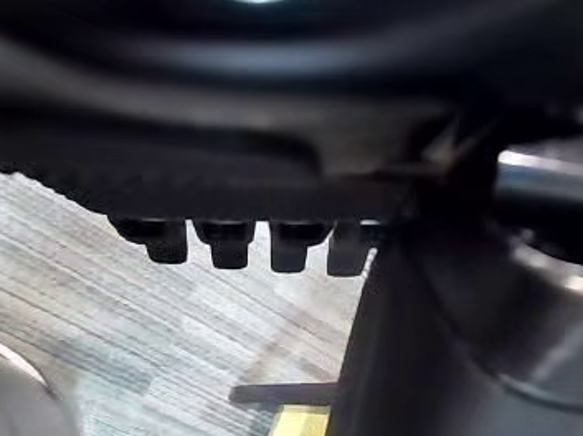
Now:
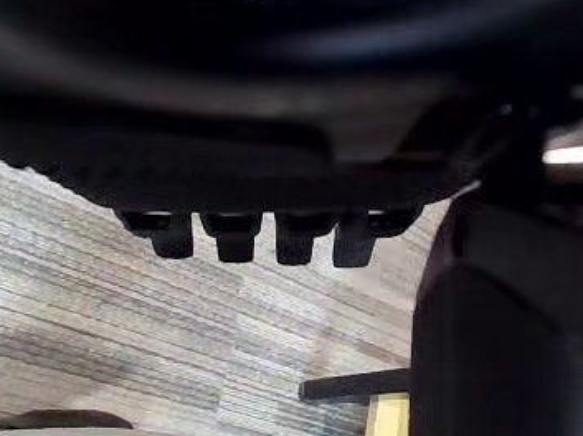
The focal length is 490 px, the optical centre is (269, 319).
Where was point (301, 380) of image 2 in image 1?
[234, 384]
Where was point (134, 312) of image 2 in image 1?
[86, 298]
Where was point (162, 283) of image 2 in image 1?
[118, 277]
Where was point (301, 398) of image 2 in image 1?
[230, 401]
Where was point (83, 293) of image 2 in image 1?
[43, 273]
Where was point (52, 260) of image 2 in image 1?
[21, 241]
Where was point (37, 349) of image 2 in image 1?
out of view
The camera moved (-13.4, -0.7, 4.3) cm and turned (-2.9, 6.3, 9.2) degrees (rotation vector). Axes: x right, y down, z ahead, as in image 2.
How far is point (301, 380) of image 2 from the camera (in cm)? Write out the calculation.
Same point in image 1: (234, 384)
Lens distortion: small
With the camera's turn undone = (234, 384) rotated by (2.9, -6.3, -9.2) degrees = (189, 369)
Shift in x = 189 − 301 = -112 px
Pixels from centre = 189 − 269 = -80 px
Depth = (focal length × move right − pixels from centre × move ahead) ÷ shift = (490 × (-13.4) − (-80) × 4.3) ÷ (-112) = (-6566 − (-344)) ÷ (-112) = -6222 ÷ (-112) = 55.6 cm
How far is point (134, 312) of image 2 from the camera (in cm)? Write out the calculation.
Same point in image 1: (86, 298)
Lens distortion: small
With the camera's turn undone = (86, 298) rotated by (2.9, -6.3, -9.2) degrees = (18, 307)
Shift in x = 18 − 134 = -116 px
Pixels from centre = 18 − 269 = -251 px
Depth = (focal length × move right − pixels from centre × move ahead) ÷ shift = (490 × (-13.4) − (-251) × 4.3) ÷ (-116) = (-6566 − (-1079.3)) ÷ (-116) = -5486.7 ÷ (-116) = 47.3 cm
